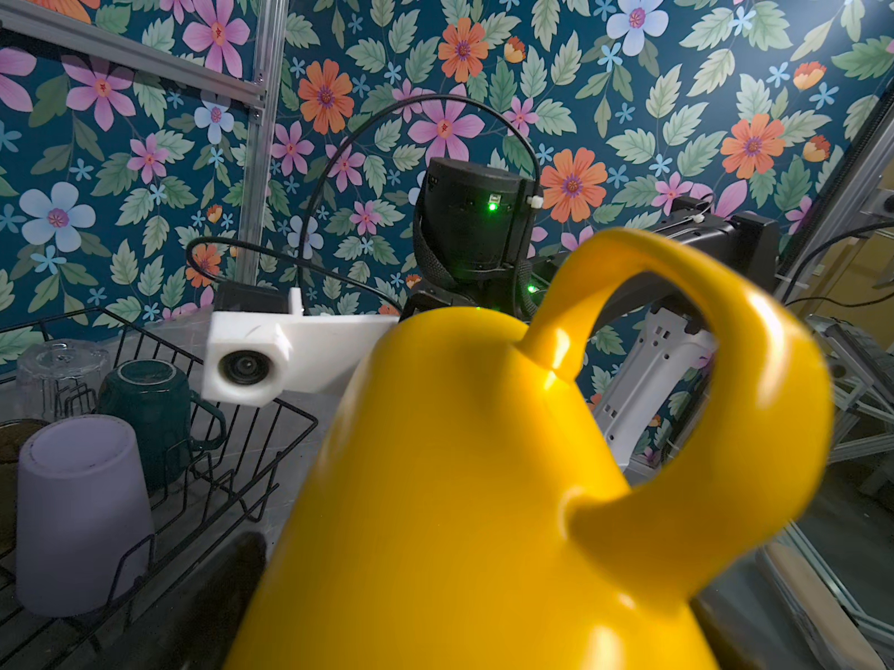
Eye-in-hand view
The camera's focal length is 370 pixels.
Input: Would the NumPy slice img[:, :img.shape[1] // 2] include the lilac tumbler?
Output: yes
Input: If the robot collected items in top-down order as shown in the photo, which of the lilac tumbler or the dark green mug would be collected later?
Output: the lilac tumbler
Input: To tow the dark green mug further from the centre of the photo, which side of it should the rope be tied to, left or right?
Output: left
